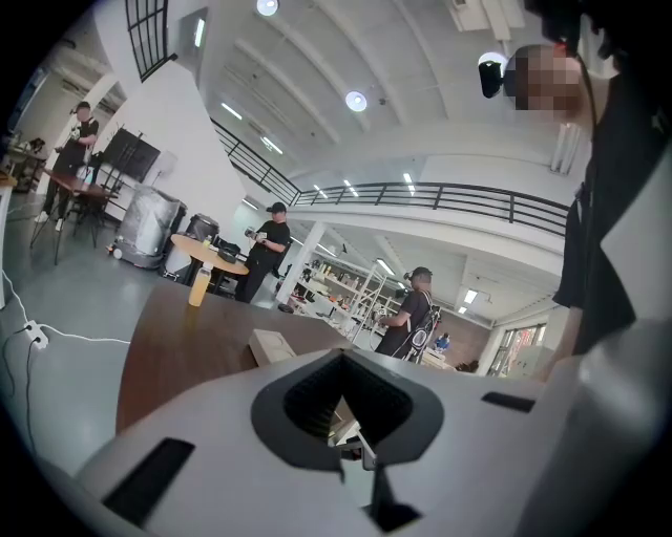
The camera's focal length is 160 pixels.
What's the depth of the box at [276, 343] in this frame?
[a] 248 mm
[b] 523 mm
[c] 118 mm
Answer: b
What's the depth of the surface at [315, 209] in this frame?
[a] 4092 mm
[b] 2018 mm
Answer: a
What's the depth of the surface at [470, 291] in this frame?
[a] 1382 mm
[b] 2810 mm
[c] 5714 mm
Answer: b
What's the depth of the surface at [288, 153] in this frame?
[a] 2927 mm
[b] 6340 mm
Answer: b
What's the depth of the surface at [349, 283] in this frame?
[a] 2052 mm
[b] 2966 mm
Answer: b
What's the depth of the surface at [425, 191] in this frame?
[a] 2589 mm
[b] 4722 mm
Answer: a
